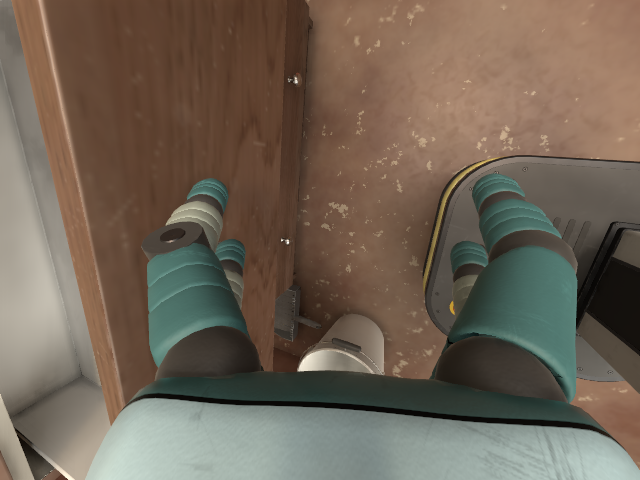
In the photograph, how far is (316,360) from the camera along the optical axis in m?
0.877

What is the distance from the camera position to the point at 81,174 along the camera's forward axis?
94 millimetres

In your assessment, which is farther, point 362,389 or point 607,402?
point 607,402

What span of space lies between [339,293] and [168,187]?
2.855ft

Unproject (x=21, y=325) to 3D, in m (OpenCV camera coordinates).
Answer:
(-0.446, 0.128, 0.358)

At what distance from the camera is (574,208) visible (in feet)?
1.451

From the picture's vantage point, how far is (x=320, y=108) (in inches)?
31.59

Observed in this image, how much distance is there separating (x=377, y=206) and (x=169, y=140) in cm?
74.3

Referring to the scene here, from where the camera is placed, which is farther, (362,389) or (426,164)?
(426,164)

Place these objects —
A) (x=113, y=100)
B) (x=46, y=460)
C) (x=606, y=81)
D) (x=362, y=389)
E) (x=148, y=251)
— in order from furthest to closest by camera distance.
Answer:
(x=606, y=81) > (x=46, y=460) > (x=113, y=100) > (x=148, y=251) > (x=362, y=389)

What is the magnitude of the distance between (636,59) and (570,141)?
18.2cm

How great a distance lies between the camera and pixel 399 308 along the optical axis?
0.873 m

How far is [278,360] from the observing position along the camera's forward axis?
3.538ft

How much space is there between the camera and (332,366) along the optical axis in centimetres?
92.9

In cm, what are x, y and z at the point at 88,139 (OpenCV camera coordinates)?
(-9.1, -3.9, 9.4)

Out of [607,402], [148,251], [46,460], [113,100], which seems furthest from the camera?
[607,402]

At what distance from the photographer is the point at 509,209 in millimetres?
79

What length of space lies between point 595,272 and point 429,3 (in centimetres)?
74.6

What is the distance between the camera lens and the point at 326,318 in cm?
100.1

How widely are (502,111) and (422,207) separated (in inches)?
12.25

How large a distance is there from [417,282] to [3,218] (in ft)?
3.050

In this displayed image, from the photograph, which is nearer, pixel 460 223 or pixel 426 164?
pixel 460 223

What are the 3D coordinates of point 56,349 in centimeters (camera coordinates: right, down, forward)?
(-44.2, 18.3, 40.2)
